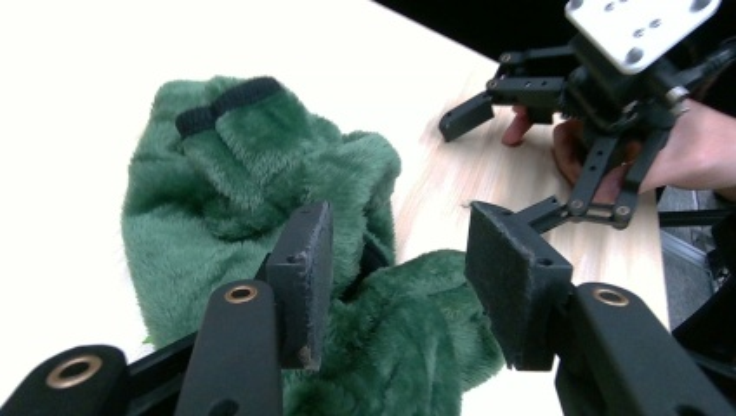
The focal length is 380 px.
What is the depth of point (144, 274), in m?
0.14
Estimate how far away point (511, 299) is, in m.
0.08
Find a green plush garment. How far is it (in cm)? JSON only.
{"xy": [242, 158], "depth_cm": 15.0}
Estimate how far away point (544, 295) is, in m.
0.07
